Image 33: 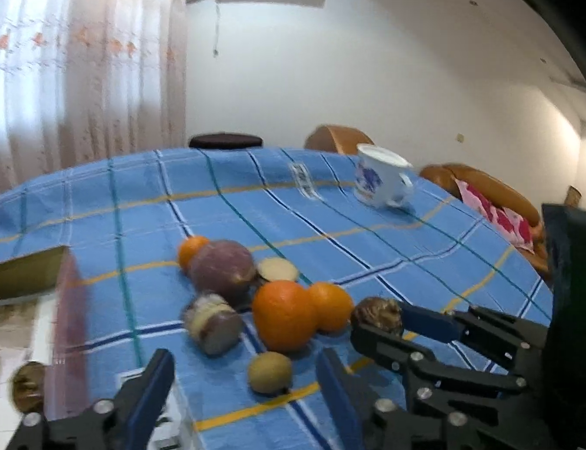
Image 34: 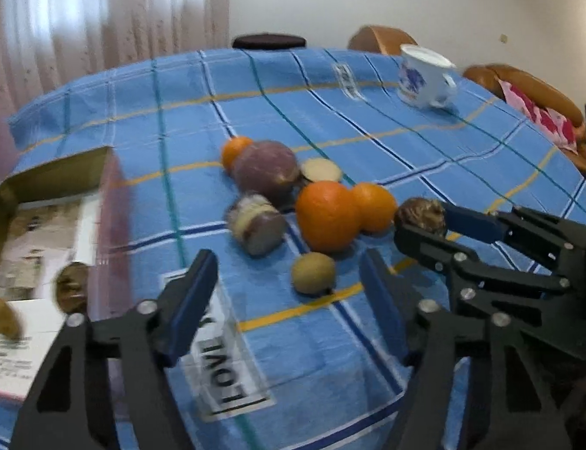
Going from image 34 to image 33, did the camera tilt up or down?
Up
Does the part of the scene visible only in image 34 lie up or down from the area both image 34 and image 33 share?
Down
